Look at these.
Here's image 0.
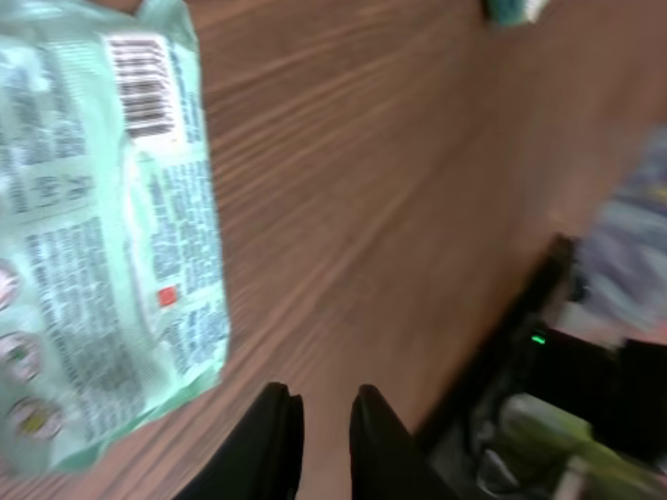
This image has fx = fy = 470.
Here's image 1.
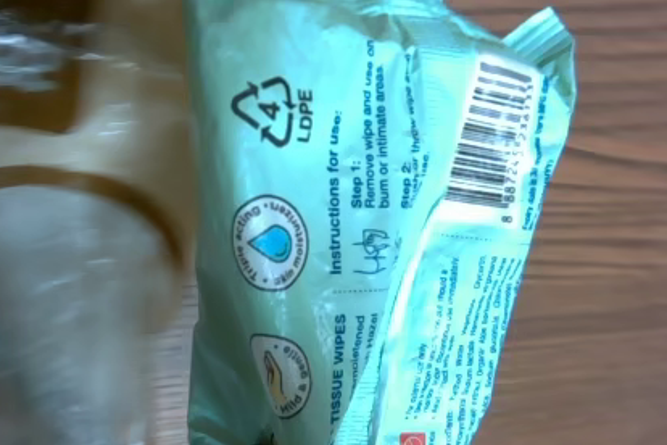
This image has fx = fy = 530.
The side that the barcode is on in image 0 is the left.
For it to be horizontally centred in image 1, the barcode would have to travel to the left.
